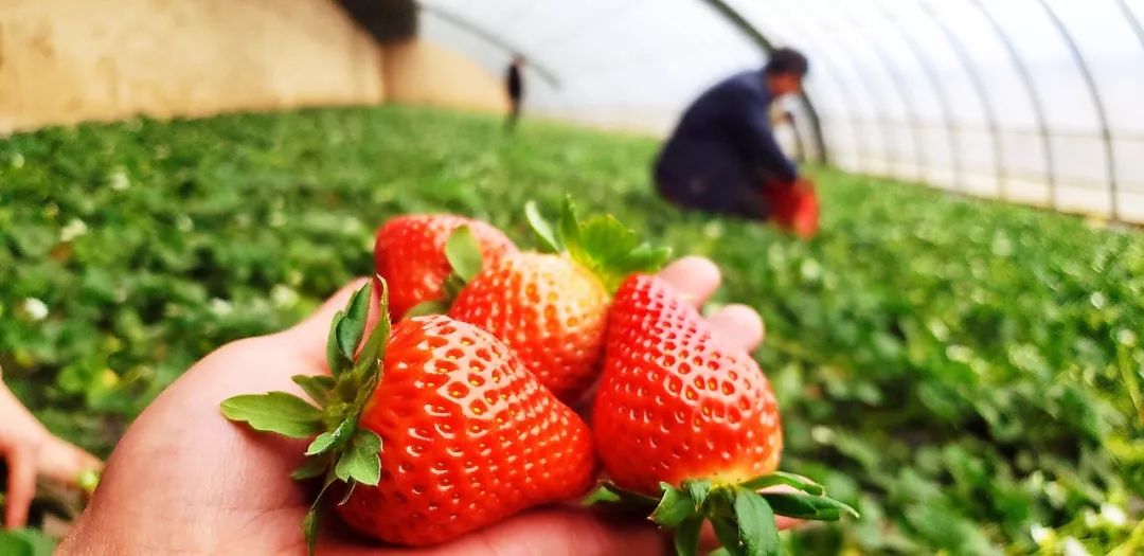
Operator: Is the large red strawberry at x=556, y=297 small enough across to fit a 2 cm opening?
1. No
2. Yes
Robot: 1.
